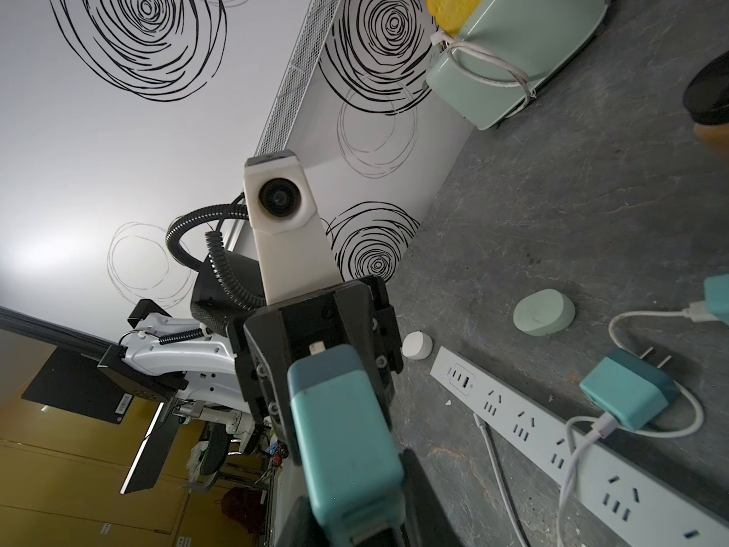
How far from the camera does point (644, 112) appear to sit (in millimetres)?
385

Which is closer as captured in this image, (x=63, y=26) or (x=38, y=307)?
(x=63, y=26)

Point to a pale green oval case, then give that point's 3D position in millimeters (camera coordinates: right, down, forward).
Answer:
(544, 313), at (209, 43, 361)

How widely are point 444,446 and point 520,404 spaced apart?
0.13 metres

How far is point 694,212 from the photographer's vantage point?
0.980ft

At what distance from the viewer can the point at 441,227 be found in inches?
27.52

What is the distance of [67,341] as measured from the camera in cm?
72.8

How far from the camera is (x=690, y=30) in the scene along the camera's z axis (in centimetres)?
37.2

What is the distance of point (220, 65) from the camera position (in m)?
0.63

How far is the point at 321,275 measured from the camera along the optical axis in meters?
0.17

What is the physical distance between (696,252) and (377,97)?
63.0cm

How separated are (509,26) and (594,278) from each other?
40.3cm

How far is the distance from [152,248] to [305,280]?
71.8 centimetres

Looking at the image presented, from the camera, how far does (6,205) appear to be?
2.079 ft

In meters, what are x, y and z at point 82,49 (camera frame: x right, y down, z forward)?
(-0.543, -0.403, 0.577)

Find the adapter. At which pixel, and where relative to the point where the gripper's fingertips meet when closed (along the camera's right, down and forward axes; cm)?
(340, 426), offset (-0.6, -1.0, -0.8)

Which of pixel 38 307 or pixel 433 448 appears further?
pixel 38 307

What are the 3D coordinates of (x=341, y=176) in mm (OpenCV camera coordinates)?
(-56, -225, 760)

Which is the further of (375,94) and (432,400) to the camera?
(375,94)
